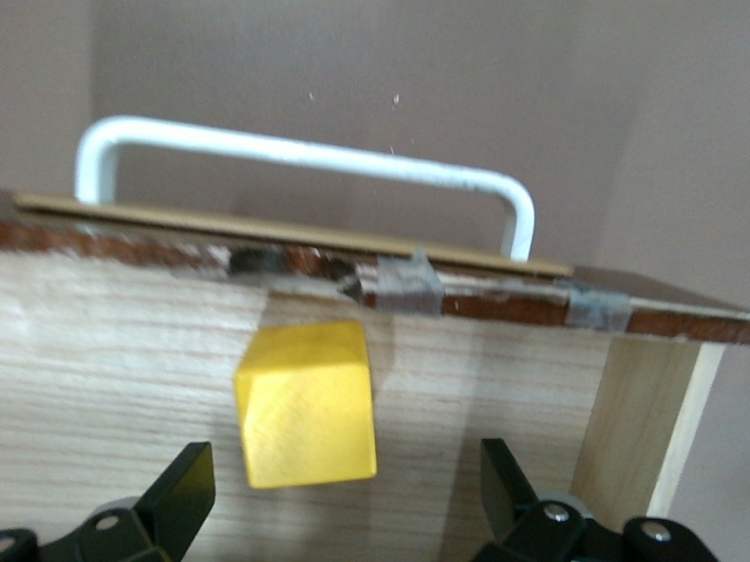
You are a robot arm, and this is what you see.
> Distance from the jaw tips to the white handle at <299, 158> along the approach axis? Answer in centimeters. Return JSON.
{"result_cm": 0.6}
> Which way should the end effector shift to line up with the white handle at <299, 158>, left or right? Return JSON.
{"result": "left"}
